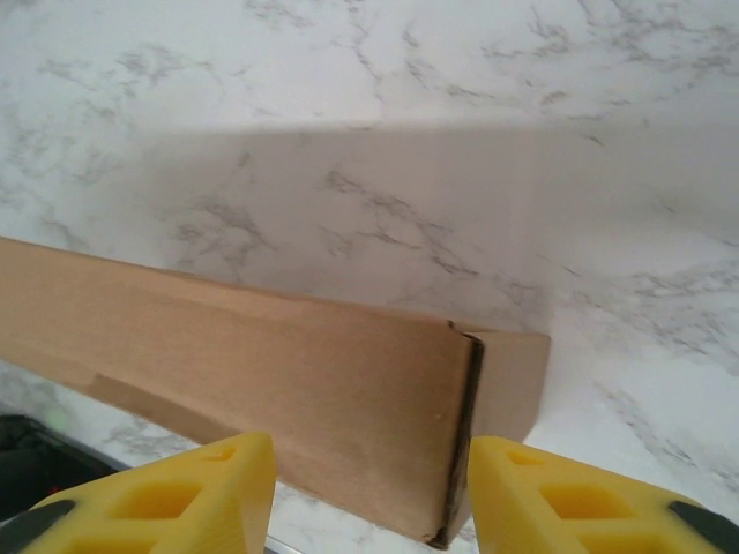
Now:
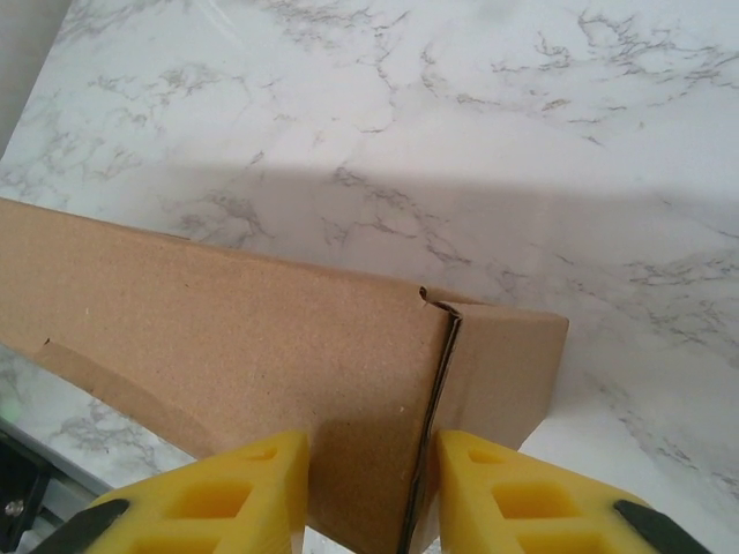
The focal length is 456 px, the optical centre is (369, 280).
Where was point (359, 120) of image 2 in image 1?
[346, 116]
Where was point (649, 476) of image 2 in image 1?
[653, 472]
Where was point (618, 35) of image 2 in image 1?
[620, 10]
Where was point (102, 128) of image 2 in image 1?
[68, 125]
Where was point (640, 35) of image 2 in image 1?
[644, 10]
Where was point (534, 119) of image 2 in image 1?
[532, 115]
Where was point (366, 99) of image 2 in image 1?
[350, 91]
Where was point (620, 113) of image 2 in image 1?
[623, 108]
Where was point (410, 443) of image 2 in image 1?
moved
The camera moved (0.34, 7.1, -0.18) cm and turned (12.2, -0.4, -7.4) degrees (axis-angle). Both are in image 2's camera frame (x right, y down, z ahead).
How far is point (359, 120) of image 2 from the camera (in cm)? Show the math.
Match in image 1: (346, 116)
Lens distortion: small
Without the rotation = (346, 116) rotated by (-12.2, 0.4, 7.4) degrees = (364, 218)
Disparity in y = 218 − 120 = 98 px
Pixels from centre = 218 − 280 = -62 px
Depth = (focal length × move down − pixels from centre × move ahead) / disparity = (456 × 7.1 − (-62) × (-0.18)) / 98 = (3237.6 − 11.16) / 98 = 3226.44 / 98 = 32.9 cm
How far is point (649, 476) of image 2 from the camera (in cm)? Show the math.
Match in image 1: (653, 472)
Lens distortion: small
Without the rotation = (653, 472) rotated by (-12.2, 0.4, 7.4) degrees = (659, 644)
Disparity in y = 644 − 476 = 168 px
Pixels from centre = 644 − 280 = 364 px
Depth = (focal length × move down − pixels from centre × move ahead) / disparity = (456 × 7.1 − 364 × (-0.18)) / 168 = (3237.6 − (-65.52)) / 168 = 3303.12 / 168 = 19.7 cm
